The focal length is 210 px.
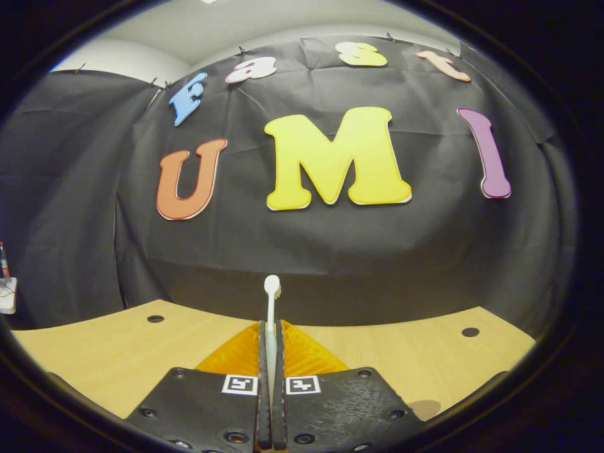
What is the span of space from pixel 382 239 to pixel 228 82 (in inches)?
37.25

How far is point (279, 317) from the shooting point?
0.493 metres

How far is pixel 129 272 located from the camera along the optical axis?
62.7 cm

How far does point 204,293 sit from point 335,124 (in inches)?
27.46

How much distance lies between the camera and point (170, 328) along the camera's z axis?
1.249ft

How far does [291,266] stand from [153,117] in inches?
45.86

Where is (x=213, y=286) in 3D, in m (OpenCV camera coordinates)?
(-0.259, 0.204, 0.532)

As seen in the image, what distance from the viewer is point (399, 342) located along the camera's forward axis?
1.157 feet

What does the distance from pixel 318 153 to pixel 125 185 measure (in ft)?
3.085

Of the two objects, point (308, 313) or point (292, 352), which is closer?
point (292, 352)

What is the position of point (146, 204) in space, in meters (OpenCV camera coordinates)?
(-0.649, -0.111, 0.657)

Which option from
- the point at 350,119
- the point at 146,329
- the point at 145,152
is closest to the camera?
the point at 146,329

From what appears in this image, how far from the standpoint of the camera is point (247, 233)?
1.750 feet

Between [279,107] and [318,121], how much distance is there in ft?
0.526

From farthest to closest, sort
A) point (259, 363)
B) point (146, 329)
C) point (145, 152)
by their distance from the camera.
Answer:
point (145, 152) → point (146, 329) → point (259, 363)

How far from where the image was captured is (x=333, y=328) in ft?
1.511

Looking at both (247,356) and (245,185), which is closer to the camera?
(247,356)

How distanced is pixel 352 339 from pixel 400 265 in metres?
0.228

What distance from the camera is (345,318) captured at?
0.465 meters

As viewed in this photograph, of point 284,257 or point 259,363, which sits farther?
point 284,257

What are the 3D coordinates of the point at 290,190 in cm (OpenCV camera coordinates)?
(-2.8, -10.6, 52.3)

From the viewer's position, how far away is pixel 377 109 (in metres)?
0.479

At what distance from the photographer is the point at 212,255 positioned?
54.3 centimetres
